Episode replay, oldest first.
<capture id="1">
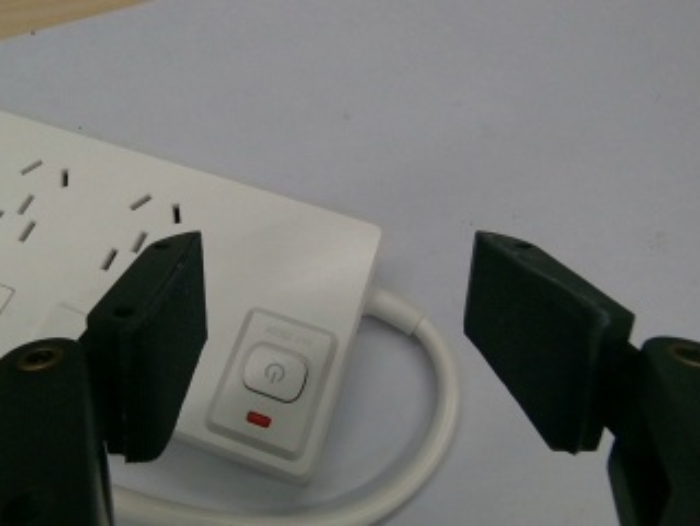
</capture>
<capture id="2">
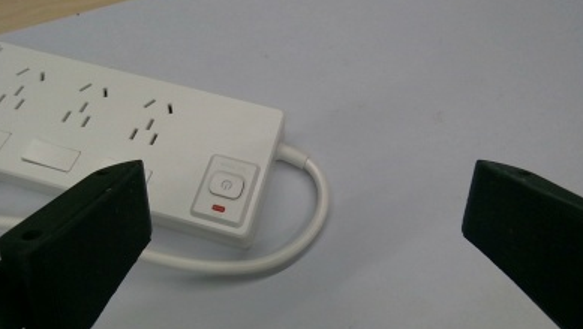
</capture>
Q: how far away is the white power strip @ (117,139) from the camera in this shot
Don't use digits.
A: Nineteen centimetres.
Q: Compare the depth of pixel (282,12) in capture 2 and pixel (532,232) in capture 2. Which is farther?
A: Pixel (282,12) in capture 2.
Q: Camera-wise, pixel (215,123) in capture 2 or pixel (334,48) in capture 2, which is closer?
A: Pixel (215,123) in capture 2.
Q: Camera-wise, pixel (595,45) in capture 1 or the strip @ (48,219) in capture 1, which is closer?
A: The strip @ (48,219) in capture 1.
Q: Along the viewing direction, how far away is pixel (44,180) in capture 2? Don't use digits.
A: Eighteen centimetres.
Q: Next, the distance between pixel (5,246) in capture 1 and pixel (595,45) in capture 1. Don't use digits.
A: Twenty-eight centimetres.
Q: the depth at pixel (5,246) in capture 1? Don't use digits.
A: Fifteen centimetres.
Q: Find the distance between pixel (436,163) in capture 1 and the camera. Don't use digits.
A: Twenty-one centimetres.
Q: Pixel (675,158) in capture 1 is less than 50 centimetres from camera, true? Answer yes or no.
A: Yes.
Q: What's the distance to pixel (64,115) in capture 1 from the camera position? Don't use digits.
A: Twenty centimetres.
